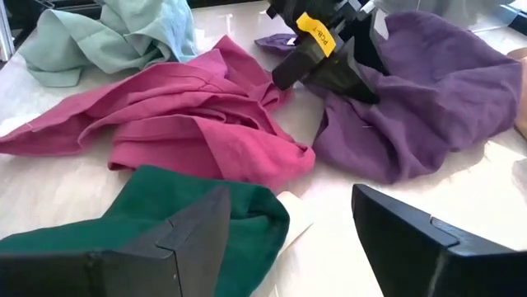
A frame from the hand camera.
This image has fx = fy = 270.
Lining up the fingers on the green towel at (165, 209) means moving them 8.2 cm left and 4.9 cm down.
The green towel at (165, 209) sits 18.6 cm from the camera.
